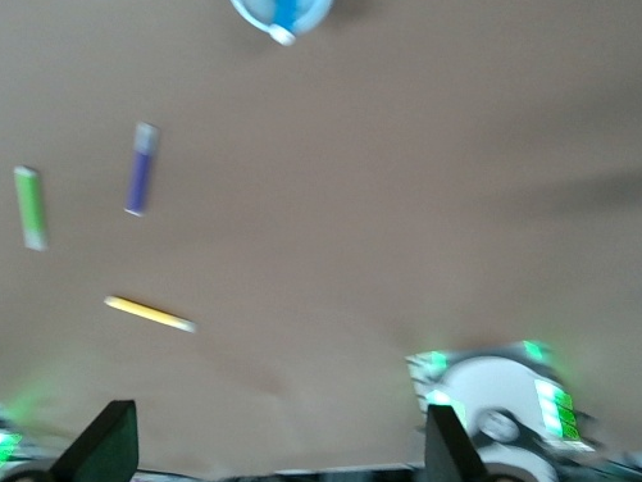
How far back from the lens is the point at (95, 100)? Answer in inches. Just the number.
23.7
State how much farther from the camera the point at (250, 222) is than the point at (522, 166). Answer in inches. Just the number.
3.8
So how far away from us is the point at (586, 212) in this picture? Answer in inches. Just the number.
23.3
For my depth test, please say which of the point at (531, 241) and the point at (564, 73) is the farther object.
point at (531, 241)
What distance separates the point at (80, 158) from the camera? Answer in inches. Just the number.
25.6
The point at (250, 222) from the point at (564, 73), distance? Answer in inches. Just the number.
16.1
